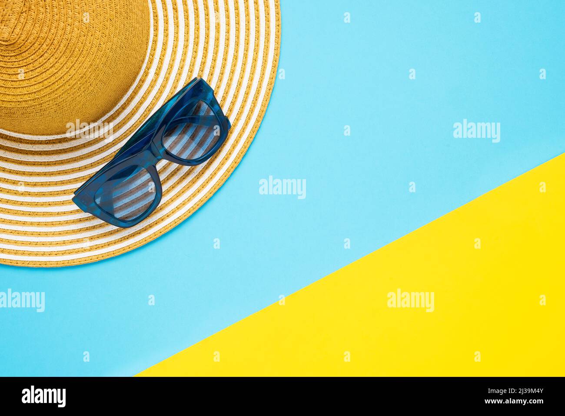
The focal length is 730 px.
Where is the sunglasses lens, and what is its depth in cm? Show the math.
Pixel: (127, 194)
Edge pixels: (101, 207), (152, 180)
Size in pixels = sqrt((152 - 101)**2 + (207 - 180)**2) = 58 px
Real size ~ 4.9 cm
Depth = focal length * real size / size in pixels = 730 * 4.9 / 58 = 61.7 cm
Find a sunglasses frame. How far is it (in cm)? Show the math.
Pixel: (152, 150)
Edge pixels: (86, 212), (212, 92)
Size in pixels = sqrt((212 - 86)**2 + (212 - 92)**2) = 174 px
Real size ~ 14.2 cm
Depth = focal length * real size / size in pixels = 730 * 14.2 / 174 = 59.6 cm
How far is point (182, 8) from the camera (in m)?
0.605
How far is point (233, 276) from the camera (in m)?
0.652
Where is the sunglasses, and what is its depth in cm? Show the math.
Pixel: (151, 145)
Edge pixels: (92, 214), (214, 99)
Size in pixels = sqrt((214 - 92)**2 + (214 - 99)**2) = 168 px
Real size ~ 13.9 cm
Depth = focal length * real size / size in pixels = 730 * 13.9 / 168 = 60.4 cm
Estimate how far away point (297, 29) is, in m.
0.643
